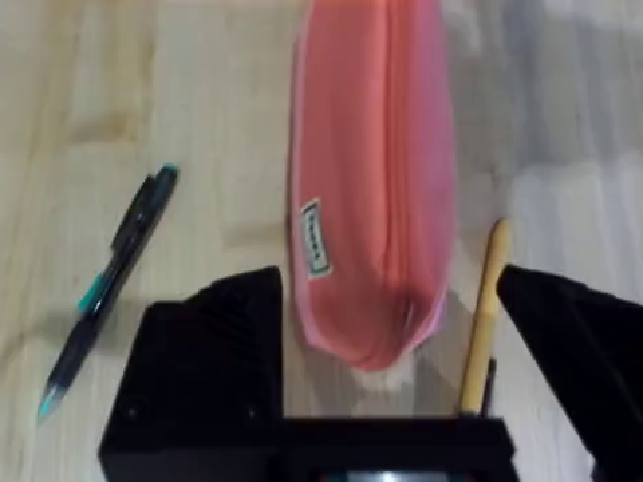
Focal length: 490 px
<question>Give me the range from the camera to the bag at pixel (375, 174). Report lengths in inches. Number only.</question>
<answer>8.0</answer>
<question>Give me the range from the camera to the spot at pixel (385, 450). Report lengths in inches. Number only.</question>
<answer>3.5</answer>
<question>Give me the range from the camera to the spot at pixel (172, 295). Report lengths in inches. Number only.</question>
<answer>10.3</answer>
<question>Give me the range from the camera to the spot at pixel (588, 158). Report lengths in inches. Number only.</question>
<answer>13.0</answer>
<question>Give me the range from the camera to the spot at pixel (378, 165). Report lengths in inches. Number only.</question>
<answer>8.0</answer>
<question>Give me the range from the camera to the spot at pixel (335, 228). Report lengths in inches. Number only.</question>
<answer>8.9</answer>
